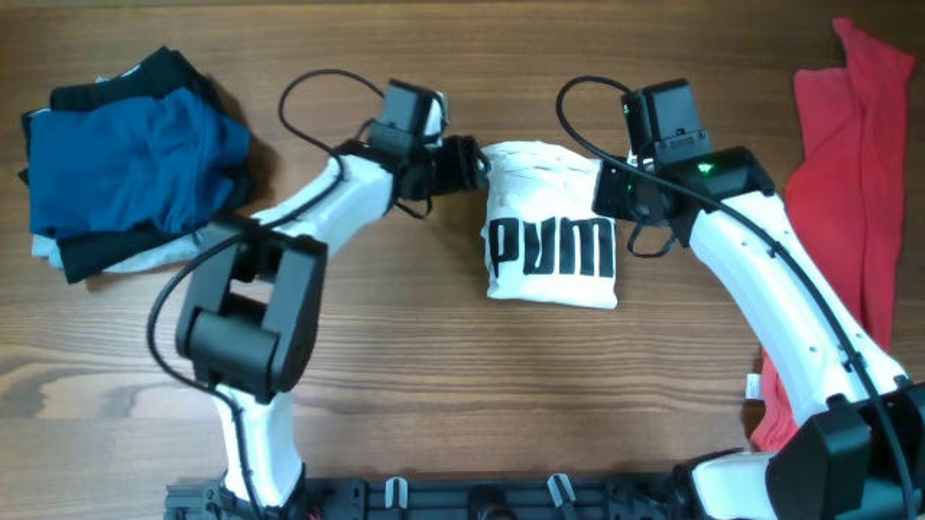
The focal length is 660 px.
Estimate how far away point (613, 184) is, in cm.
71.8
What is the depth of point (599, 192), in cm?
71.8
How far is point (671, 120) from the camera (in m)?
0.591
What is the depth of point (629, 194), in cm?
67.7
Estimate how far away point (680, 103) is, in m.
0.590
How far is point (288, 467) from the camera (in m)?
0.663
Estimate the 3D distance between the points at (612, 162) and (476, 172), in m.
0.190
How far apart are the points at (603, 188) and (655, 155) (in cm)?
12.4
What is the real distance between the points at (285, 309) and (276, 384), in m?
0.059
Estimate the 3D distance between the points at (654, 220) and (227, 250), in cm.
45.0
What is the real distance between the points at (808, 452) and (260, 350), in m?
0.386
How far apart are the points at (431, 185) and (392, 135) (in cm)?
10.9
